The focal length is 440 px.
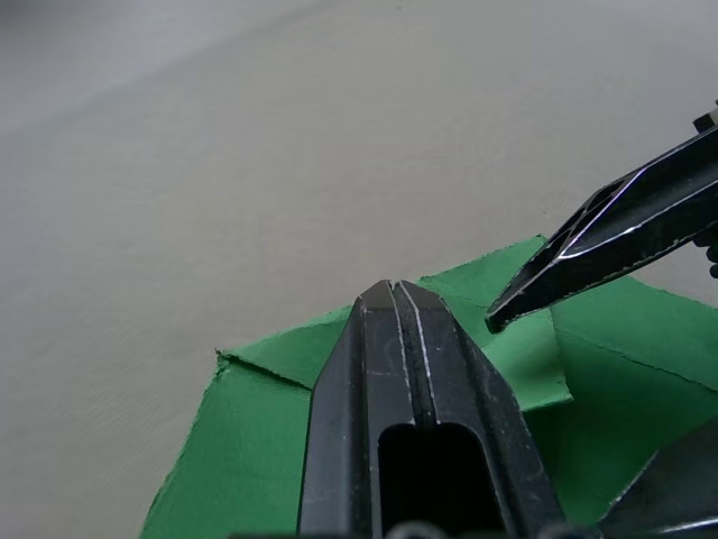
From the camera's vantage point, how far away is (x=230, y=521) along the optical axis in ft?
0.253

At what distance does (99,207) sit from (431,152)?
10.9 centimetres

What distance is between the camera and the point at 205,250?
0.114 metres

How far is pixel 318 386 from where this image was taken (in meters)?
0.067

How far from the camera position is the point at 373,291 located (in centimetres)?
9.4

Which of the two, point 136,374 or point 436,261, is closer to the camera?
point 136,374

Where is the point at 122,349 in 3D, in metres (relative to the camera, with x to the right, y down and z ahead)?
(-0.052, 0.018, 0.096)

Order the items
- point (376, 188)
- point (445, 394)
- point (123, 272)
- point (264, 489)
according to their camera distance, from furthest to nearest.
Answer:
point (376, 188) > point (123, 272) > point (264, 489) > point (445, 394)

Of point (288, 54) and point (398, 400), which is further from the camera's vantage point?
point (288, 54)

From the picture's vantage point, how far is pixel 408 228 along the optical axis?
5.32 inches

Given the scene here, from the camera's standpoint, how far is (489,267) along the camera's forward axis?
13.1cm

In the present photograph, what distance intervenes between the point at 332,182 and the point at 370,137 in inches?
1.15

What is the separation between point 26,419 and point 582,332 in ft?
0.425

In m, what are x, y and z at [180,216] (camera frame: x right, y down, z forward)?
(-0.048, -0.014, 0.119)

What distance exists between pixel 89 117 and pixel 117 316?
0.227 feet

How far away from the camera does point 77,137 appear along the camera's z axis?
126mm

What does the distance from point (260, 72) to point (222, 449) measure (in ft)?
0.441

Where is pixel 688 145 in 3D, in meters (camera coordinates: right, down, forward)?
(0.070, -0.026, 0.092)

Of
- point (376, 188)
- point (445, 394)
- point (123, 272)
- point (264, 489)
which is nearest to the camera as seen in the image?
point (445, 394)

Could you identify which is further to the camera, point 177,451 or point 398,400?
point 177,451

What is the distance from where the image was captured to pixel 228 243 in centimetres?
11.7

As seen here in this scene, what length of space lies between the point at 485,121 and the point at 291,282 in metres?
0.118

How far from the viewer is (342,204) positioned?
13.5 cm
